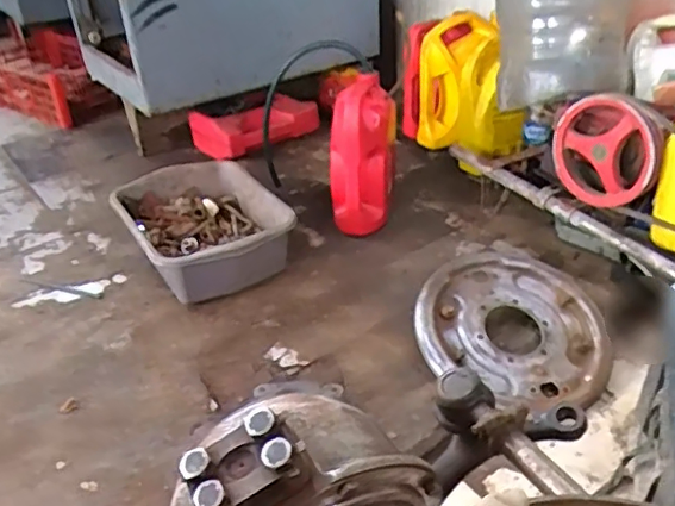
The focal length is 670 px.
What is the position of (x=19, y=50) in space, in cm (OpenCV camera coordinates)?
(-76.7, -48.9, 164.9)

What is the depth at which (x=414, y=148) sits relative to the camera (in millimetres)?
1489

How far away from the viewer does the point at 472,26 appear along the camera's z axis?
132.7 cm

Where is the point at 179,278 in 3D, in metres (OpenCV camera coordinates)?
(-0.252, 0.040, 1.076)

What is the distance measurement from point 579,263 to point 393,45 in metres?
0.625

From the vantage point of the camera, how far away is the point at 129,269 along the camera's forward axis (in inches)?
47.31

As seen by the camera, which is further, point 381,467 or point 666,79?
point 666,79

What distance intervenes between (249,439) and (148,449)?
514mm

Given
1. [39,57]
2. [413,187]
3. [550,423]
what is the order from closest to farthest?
[550,423]
[413,187]
[39,57]

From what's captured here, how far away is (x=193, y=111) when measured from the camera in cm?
138.9

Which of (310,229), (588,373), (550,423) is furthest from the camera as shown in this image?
(310,229)

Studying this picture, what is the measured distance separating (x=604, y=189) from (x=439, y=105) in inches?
18.89

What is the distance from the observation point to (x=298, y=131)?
4.914 ft

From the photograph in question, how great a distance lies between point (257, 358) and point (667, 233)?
0.663m

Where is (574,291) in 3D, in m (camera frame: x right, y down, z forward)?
(0.375, 0.060, 1.046)

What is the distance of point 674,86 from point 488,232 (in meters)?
0.402

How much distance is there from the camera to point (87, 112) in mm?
1657

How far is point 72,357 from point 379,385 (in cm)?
45.9

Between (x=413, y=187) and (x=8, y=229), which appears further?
(x=413, y=187)

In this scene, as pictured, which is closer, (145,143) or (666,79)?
(666,79)

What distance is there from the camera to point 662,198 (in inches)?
39.56

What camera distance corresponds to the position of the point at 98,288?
3.764 ft

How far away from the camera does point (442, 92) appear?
1.401 metres
